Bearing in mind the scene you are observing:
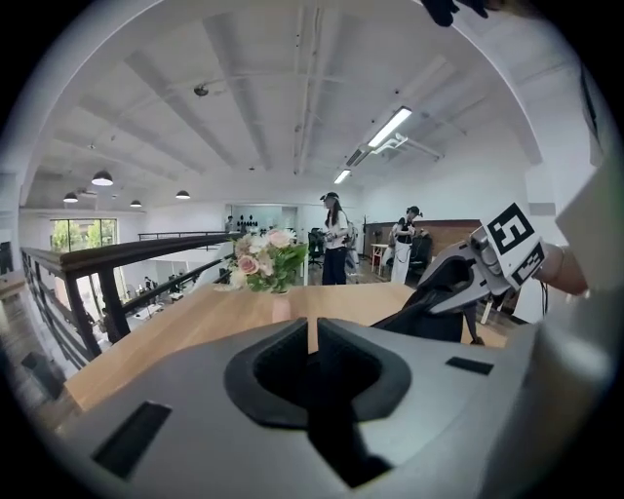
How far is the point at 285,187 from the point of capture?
211.00 inches

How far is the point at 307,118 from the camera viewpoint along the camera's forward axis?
238.0cm

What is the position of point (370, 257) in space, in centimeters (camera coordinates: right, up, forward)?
(209.6, -32.6, 503.6)

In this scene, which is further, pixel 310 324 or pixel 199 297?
pixel 199 297

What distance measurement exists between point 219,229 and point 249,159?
9.167ft

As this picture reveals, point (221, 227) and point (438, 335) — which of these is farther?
point (221, 227)

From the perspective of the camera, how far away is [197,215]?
15.660 ft

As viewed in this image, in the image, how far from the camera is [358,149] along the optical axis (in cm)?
273.0

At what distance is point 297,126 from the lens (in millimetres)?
2701

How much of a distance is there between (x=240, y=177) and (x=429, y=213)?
6214 mm

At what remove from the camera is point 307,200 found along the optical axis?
5.506 m

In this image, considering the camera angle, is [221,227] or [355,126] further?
[221,227]

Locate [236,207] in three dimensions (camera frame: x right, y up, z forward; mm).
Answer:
(-2880, 1604, 5189)

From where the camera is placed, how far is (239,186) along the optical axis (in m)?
5.088

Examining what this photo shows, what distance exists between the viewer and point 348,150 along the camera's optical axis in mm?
3640

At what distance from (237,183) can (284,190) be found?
1.859m

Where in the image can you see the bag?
(429, 314)

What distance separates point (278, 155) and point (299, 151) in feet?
3.387
